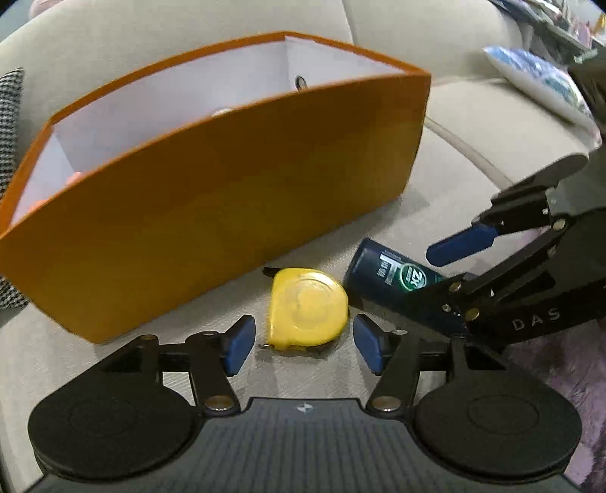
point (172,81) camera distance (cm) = 27
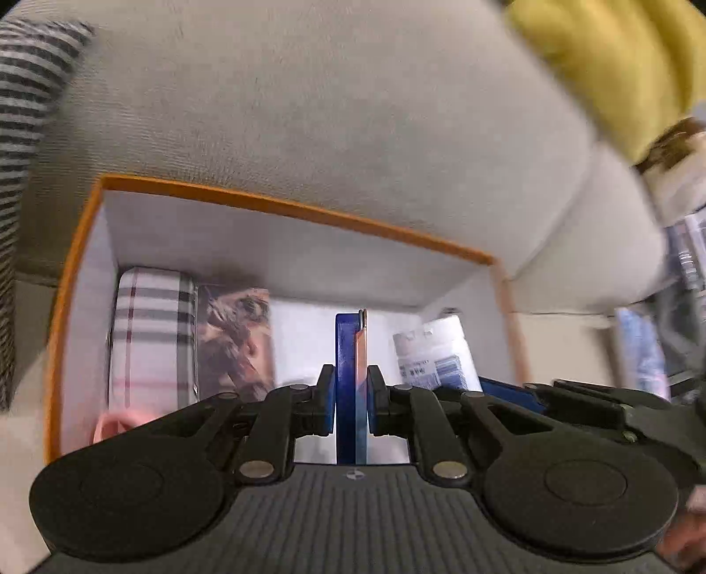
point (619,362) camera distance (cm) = 50
